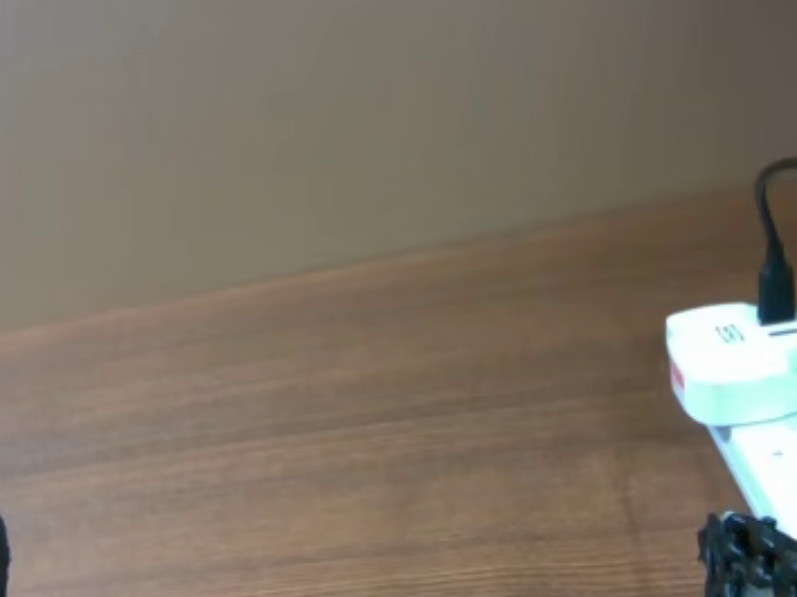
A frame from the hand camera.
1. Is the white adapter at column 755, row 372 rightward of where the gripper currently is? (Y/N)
Y.
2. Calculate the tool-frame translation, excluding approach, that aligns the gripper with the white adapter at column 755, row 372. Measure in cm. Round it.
Right 17 centimeters, down 9 centimeters.
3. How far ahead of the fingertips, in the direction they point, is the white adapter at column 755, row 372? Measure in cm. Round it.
20 centimeters.
